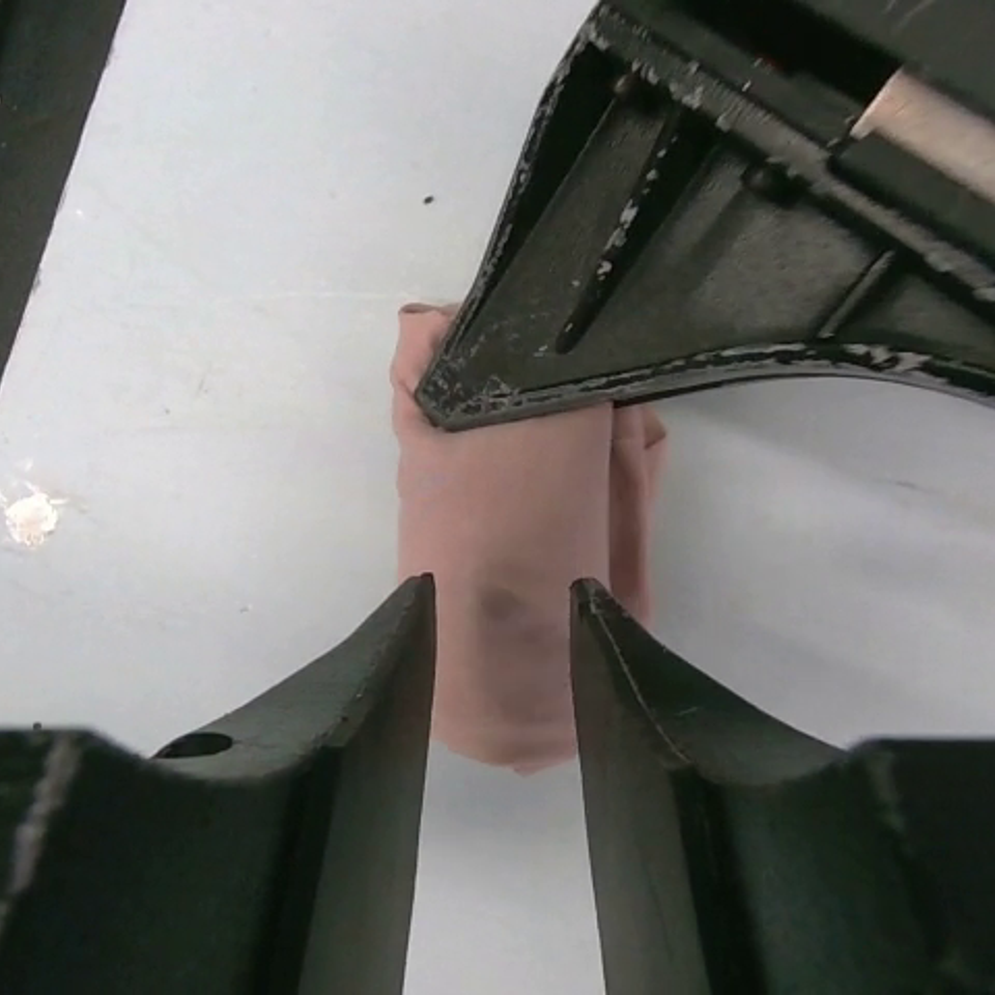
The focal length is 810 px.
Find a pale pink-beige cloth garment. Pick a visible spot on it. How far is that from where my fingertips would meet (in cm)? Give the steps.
Where the fingertips would meet: at (500, 594), depth ≈ 14.9 cm
Pale pink-beige cloth garment: at (523, 508), depth ≈ 16.4 cm
Ahead = object depth - fingertip depth = 16.4 - 14.9 = 1.5 cm
Right of the fingertips ≈ 0.5 cm
Down from the fingertips ≈ -1.6 cm
Distance = sqrt(ahead^2 + right^2 + down^2) = sqrt(1.5^2 + 0.5^2 + (-1.6)^2) = 2.2 cm
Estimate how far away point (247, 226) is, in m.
0.19
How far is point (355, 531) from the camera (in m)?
0.20
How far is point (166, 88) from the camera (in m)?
0.18
